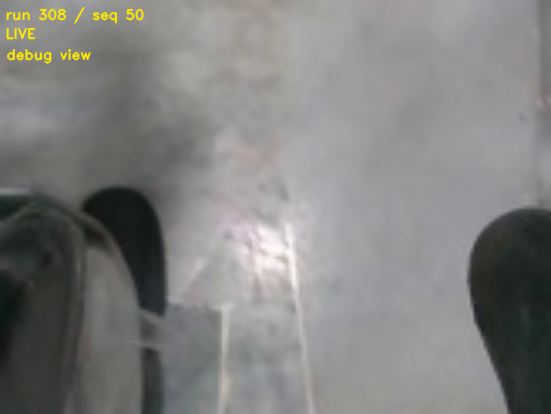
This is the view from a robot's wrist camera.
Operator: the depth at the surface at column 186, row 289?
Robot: 62.9 cm
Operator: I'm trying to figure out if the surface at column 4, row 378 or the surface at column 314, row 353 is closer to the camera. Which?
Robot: the surface at column 4, row 378
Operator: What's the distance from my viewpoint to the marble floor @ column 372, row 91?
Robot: 64.2 cm
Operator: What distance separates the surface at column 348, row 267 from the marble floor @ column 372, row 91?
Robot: 14.4 cm
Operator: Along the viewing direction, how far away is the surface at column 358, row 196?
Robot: 64.2 cm
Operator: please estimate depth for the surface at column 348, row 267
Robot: 64.2 cm
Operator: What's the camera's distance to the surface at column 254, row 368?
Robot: 63.5 cm
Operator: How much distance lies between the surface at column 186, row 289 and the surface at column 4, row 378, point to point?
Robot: 56.8 cm
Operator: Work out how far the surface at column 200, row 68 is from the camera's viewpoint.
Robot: 62.8 cm
